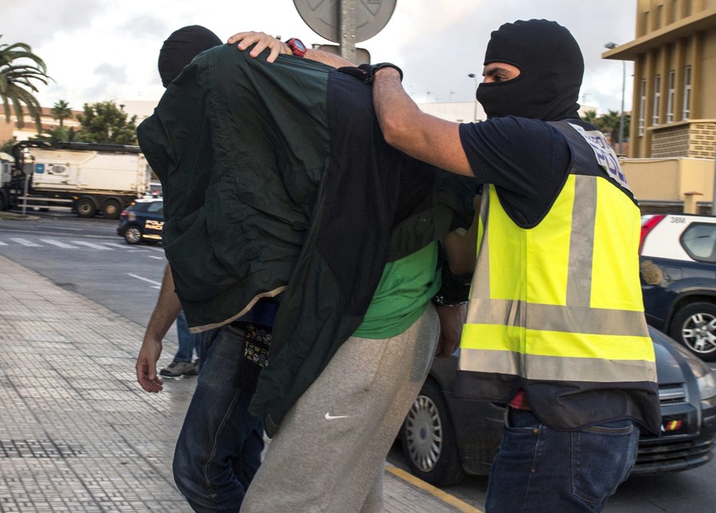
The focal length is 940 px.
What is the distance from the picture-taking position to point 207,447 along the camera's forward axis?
2617 mm

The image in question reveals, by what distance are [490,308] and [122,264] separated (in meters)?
19.5

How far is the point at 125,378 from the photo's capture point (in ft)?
23.2

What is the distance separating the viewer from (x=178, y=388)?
7.18m

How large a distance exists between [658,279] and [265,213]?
10640 mm

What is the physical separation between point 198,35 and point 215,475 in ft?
4.19

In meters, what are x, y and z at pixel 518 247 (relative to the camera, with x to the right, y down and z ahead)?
(0.37, -0.02, 2.14)

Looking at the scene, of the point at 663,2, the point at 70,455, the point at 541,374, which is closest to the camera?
the point at 541,374

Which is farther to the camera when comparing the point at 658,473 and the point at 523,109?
the point at 658,473

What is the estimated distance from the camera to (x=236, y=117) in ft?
7.30

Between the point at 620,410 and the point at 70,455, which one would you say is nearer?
the point at 620,410

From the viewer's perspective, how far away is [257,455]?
115 inches

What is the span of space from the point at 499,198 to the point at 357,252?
0.36 m

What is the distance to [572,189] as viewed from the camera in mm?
2119

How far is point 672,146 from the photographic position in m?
31.5

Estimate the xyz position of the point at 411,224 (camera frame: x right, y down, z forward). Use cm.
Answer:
(13, -8, 229)

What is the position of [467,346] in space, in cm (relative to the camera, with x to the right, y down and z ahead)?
(25, 21, 219)

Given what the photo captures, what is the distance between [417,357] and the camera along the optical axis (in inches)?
95.0

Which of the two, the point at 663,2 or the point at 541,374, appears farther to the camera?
the point at 663,2

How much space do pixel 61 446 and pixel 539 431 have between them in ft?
11.3

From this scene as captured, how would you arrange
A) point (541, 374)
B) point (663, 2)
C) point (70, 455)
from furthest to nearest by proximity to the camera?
point (663, 2), point (70, 455), point (541, 374)

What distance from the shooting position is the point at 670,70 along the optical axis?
37.2 m

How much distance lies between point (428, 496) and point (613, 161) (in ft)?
9.41
